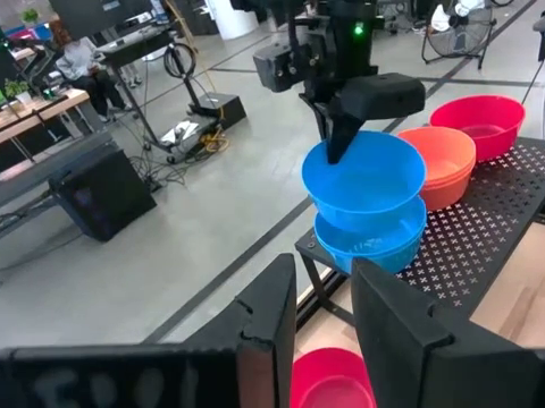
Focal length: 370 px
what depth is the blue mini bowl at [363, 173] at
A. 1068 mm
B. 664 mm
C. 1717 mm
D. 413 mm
D

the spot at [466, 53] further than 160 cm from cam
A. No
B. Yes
B

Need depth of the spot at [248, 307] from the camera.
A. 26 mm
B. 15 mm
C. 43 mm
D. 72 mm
D

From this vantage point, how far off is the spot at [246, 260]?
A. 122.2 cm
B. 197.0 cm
B

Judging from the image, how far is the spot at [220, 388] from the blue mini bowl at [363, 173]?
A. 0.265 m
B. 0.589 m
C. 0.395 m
C

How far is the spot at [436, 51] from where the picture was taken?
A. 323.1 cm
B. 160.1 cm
A

